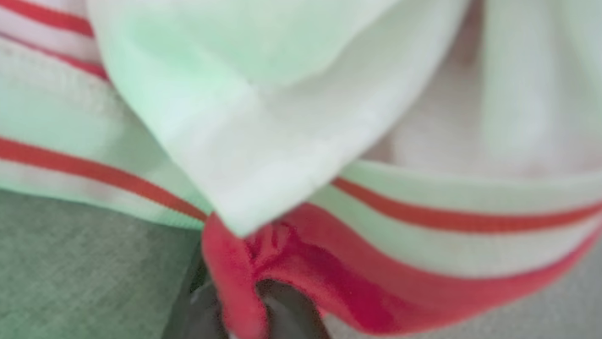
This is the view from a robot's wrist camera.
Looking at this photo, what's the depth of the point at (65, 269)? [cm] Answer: 7.2
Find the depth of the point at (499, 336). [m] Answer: 0.140
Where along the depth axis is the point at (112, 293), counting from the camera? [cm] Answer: 7.6
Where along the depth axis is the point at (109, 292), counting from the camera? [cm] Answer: 7.6
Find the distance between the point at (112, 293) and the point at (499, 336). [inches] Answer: 4.7
